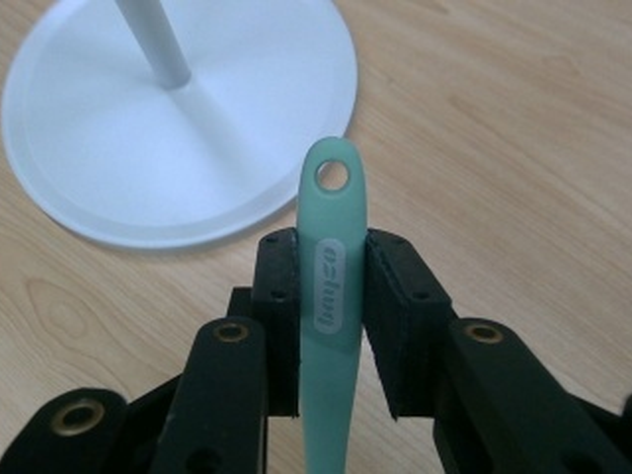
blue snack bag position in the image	Can't see any blue snack bag
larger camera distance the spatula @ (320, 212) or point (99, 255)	Point (99, 255)
